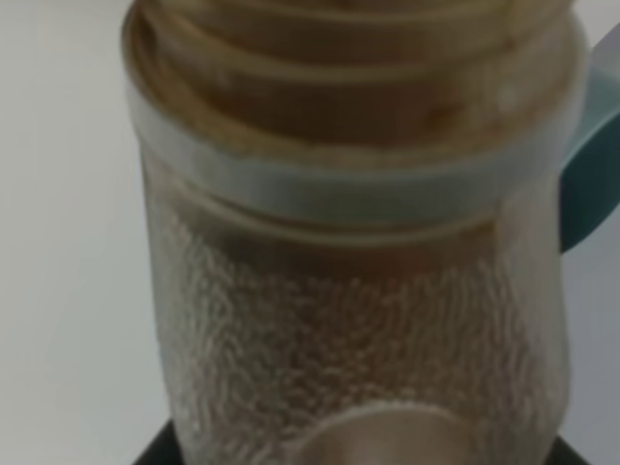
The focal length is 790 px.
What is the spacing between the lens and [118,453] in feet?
1.183

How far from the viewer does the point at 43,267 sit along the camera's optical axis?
25.5 centimetres

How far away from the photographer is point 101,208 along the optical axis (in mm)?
257

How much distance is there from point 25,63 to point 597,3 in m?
0.291

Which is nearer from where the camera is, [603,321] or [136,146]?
[136,146]

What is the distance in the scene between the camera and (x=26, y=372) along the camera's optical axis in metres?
0.281

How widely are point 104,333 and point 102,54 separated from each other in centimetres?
11.8

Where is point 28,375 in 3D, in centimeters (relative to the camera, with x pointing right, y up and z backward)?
(-10.0, -5.1, -28.3)

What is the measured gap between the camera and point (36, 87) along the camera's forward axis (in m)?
0.212

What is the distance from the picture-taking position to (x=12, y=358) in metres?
0.272

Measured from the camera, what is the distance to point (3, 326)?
10.21 inches

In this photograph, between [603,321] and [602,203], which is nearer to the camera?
[602,203]

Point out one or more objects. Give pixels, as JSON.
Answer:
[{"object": "translucent textured bottle", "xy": [357, 297]}]

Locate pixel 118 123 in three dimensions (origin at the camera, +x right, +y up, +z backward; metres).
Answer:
(-0.057, 0.032, -0.239)

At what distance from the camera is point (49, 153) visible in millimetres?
229

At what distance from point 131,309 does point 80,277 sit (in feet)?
0.115

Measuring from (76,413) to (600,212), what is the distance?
8.62 inches
